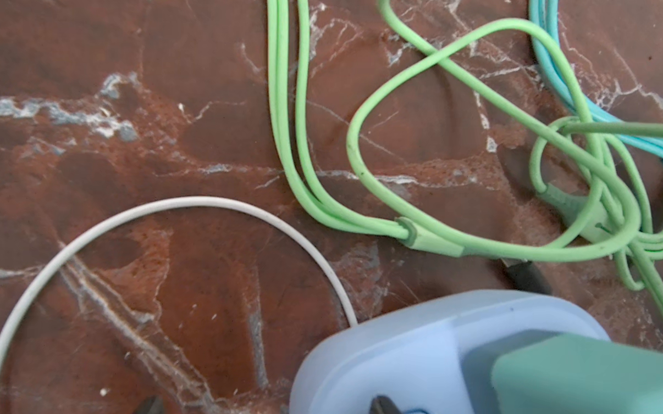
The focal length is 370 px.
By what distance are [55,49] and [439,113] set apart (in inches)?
5.48

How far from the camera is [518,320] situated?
10.9 centimetres

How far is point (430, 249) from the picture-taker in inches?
5.43

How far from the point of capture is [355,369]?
0.314 feet

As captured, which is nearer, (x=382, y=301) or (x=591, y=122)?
(x=382, y=301)

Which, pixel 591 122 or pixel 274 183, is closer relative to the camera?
pixel 274 183

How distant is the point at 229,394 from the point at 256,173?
0.224 ft

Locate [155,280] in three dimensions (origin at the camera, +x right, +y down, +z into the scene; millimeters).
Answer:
(-55, 21, 107)

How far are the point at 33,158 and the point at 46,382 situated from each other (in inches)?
2.38

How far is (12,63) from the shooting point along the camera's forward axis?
0.093 metres

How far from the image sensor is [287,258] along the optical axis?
0.417ft

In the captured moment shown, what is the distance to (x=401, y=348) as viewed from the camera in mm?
100

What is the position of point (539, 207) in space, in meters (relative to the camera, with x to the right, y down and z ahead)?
(0.087, 0.000, 0.180)

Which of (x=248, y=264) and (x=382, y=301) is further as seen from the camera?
(x=382, y=301)

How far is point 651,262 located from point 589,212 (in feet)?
0.181

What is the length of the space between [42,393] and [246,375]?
5.9cm

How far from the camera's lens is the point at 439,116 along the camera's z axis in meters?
0.160

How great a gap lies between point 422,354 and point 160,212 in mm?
84

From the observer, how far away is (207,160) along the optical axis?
11.7cm

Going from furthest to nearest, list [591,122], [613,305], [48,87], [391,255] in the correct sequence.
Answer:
[613,305]
[591,122]
[391,255]
[48,87]

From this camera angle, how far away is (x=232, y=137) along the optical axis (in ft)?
0.398

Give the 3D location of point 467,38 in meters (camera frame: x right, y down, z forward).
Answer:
(0.052, -0.063, 0.160)

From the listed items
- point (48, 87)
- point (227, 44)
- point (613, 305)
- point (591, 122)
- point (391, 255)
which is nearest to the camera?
point (48, 87)
